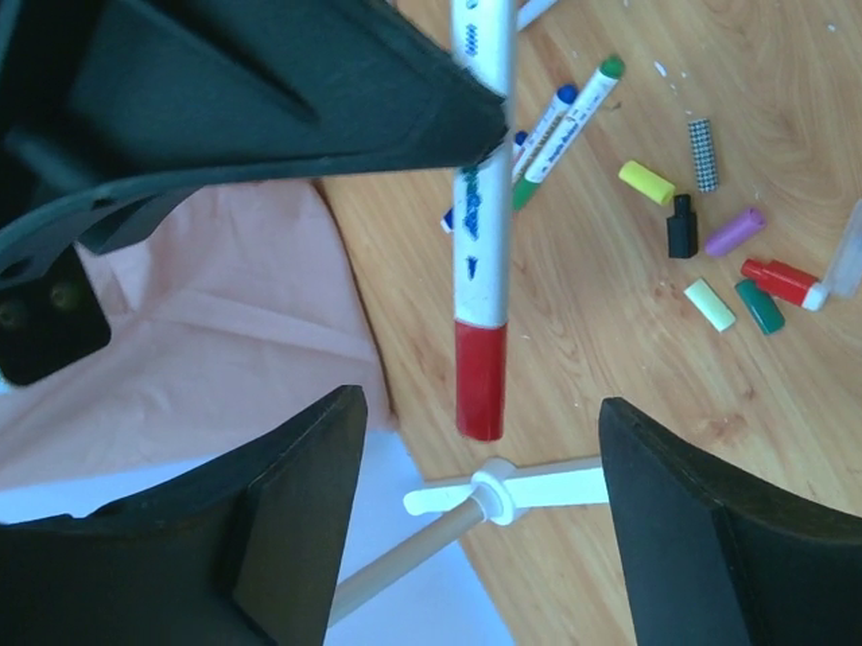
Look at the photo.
**How far forward, along the gripper's axis, is the green cap at (768, 316) from the tips of the jaws?**
Approximately 11.8 centimeters.

**How far should you strafe to line up with the green cap at (768, 316)?**
Roughly 14.6 centimeters to the right.

**How far is it from the fingertips to the yellow cap at (637, 175)?**
The fingertips are 21.7 centimeters from the yellow cap at (637, 175).

**If we only count the gripper's forward direction, how far is the purple cap at (748, 222) from the fingertips?**
14.5 centimeters.

**I'm aiming for the purple cap at (748, 222): left or right from here?**
Confirmed: right.

